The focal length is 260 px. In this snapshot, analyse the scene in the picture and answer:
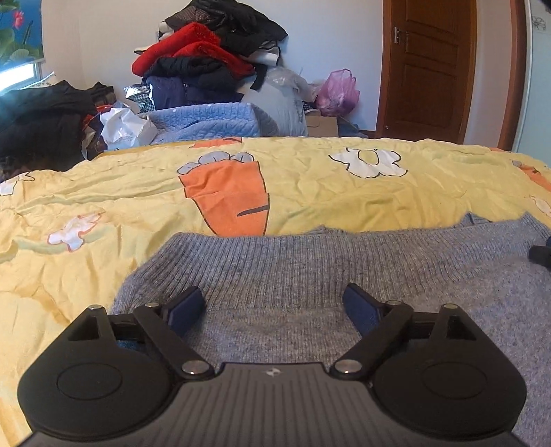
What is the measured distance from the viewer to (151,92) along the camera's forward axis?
3.514 feet

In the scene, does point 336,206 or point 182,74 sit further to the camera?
point 182,74

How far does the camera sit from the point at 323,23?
1464mm

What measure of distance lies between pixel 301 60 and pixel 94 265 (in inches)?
77.58

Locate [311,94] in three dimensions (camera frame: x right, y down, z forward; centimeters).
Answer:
(23.3, -83.9, 154.1)

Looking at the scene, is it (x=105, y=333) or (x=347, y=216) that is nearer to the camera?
(x=105, y=333)

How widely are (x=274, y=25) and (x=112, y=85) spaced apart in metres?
1.49

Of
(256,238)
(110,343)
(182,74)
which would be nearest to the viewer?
(110,343)

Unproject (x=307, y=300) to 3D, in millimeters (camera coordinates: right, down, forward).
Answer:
(17, 42, 137)

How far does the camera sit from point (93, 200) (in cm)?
24.2

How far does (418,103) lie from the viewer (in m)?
1.71

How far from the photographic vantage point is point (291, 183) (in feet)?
0.85

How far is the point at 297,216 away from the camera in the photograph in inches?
8.46

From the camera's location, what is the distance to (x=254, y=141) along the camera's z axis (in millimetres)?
362

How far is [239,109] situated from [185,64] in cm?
81.3

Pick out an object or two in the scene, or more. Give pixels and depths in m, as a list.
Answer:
- yellow sheet (310, 192): 0.244 m
- pink plastic bag (338, 89): 1.507 m
- brown wooden door (428, 67): 1.517 m
- grey knit sweater (310, 275): 0.151 m

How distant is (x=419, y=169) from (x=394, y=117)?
1.87 metres

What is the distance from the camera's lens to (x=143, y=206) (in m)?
0.23
